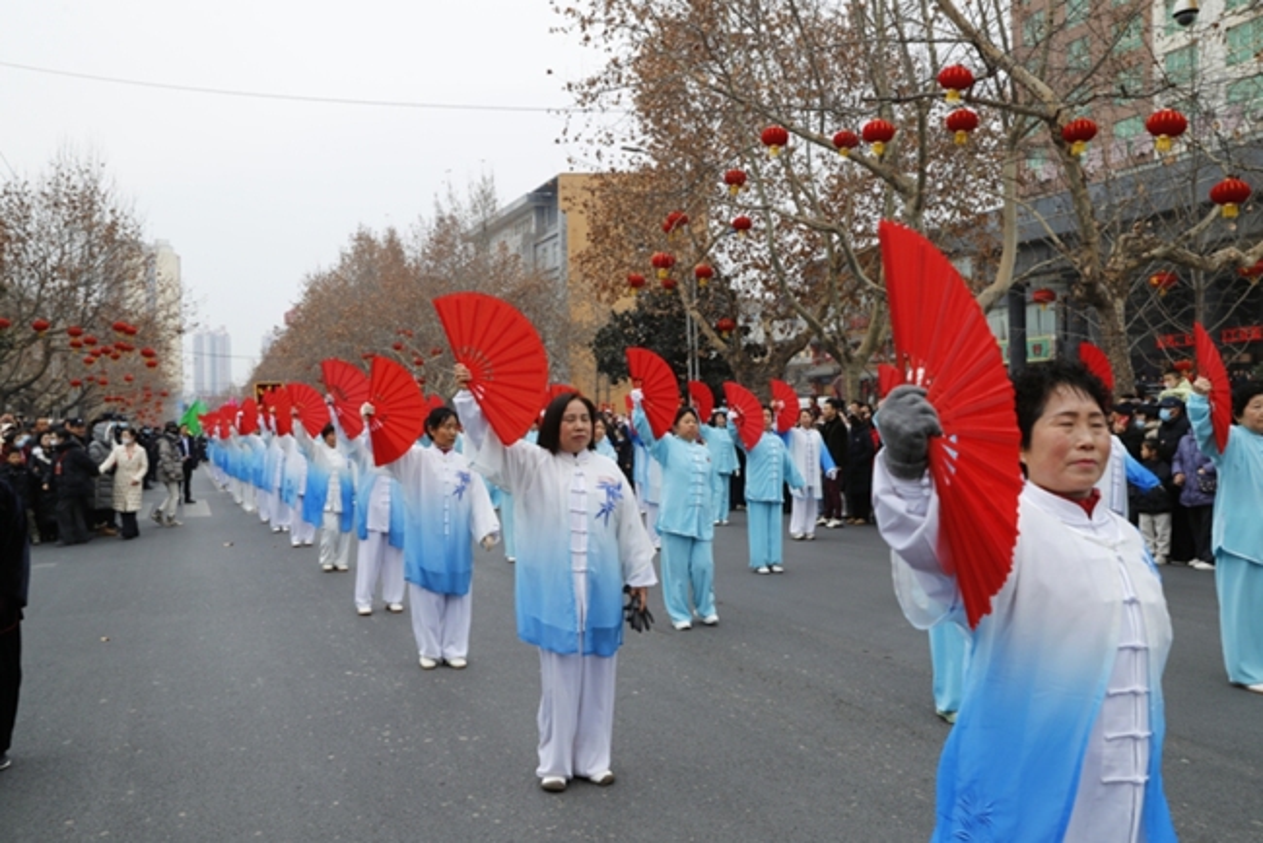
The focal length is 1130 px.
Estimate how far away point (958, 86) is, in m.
9.488
